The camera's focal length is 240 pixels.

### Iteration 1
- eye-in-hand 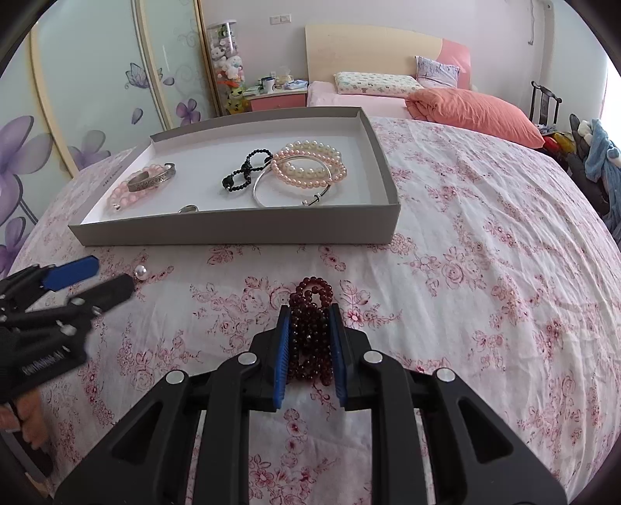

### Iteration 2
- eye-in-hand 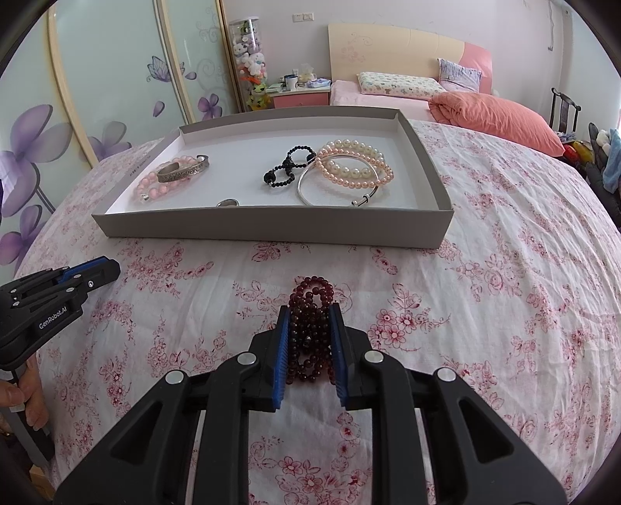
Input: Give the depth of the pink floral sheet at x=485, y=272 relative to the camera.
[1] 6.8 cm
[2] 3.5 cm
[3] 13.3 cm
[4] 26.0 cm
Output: [3] 13.3 cm
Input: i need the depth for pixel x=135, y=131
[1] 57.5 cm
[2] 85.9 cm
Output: [2] 85.9 cm
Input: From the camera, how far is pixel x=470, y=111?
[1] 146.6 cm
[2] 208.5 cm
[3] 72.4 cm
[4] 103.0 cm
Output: [3] 72.4 cm
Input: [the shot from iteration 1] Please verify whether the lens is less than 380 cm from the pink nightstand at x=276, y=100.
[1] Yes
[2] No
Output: [1] Yes
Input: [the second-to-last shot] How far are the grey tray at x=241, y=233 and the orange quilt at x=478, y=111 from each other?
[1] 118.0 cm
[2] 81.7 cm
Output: [1] 118.0 cm
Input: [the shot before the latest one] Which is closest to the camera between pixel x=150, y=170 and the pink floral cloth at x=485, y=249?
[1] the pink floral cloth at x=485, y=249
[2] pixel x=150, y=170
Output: [1] the pink floral cloth at x=485, y=249
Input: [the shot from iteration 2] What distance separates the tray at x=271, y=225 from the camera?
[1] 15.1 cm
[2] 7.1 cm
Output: [1] 15.1 cm
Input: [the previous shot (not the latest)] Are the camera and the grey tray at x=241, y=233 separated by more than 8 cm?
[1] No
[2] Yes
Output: [2] Yes
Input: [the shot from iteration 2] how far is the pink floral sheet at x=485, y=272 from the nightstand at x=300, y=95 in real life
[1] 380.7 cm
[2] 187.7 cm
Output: [2] 187.7 cm
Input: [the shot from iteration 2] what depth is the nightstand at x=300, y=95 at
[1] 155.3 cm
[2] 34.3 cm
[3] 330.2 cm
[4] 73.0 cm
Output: [1] 155.3 cm
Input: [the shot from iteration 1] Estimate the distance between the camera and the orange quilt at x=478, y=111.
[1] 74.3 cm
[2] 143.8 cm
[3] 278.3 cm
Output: [1] 74.3 cm
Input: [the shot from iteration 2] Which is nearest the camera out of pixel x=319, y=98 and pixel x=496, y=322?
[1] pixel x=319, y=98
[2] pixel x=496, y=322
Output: [2] pixel x=496, y=322
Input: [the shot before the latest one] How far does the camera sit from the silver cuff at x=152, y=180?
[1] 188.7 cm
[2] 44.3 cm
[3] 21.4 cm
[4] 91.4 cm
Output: [3] 21.4 cm
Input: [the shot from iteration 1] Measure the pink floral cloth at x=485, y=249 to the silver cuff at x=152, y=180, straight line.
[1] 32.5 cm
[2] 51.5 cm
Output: [1] 32.5 cm
